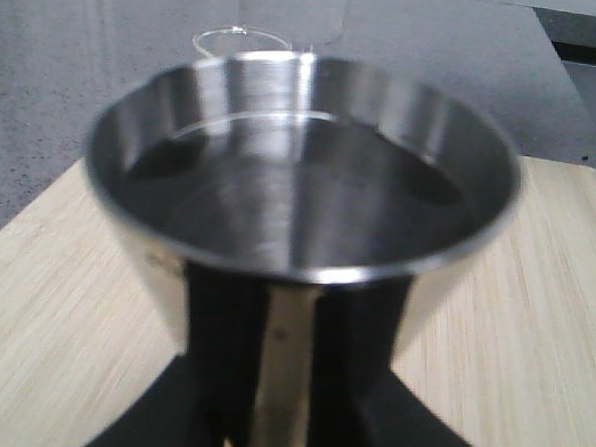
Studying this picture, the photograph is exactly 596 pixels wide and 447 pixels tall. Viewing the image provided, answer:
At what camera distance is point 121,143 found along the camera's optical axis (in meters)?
0.072

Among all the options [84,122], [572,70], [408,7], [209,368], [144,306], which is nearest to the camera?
[209,368]

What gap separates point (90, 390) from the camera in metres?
0.183

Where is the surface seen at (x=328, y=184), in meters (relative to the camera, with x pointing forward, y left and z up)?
(0.092, -0.005, 0.006)

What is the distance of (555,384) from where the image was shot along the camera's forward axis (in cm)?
20.5

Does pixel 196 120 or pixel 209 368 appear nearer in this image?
pixel 209 368

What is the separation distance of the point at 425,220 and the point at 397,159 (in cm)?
1.0

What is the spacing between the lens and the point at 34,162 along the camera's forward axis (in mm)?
313

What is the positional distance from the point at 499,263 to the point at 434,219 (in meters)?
0.187

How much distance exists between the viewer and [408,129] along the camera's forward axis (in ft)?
0.277

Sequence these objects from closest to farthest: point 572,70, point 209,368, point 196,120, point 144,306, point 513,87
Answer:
point 209,368
point 196,120
point 144,306
point 513,87
point 572,70

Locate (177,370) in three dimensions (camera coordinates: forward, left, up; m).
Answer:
(0.086, 0.018, -0.022)

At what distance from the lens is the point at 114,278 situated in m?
0.223

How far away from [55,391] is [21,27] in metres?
0.410

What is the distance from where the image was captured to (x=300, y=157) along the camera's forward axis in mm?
94

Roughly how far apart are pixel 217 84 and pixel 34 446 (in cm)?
13.4

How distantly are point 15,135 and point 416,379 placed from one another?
27.3 centimetres

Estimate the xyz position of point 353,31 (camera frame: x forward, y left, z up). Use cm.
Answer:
(56.7, -5.7, 19.6)

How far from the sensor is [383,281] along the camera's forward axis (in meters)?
0.049

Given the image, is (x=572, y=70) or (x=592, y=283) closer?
(x=592, y=283)

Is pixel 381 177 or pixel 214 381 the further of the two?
pixel 381 177

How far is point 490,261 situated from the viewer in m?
0.256

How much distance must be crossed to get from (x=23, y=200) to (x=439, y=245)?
0.259m
